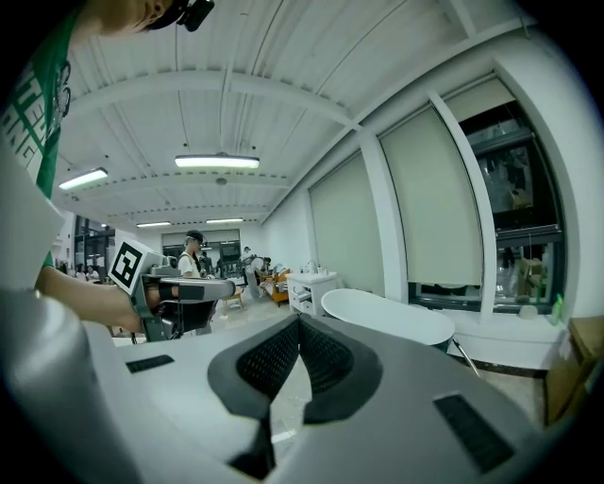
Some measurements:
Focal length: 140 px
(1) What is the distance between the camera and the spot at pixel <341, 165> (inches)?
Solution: 83.7
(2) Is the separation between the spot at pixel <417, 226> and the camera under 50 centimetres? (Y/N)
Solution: N
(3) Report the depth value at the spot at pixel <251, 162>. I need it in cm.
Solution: 179.4
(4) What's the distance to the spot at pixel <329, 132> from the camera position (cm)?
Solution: 175.9
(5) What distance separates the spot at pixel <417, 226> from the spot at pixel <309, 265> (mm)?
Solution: 1902
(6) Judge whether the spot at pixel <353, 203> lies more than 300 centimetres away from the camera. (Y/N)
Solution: N
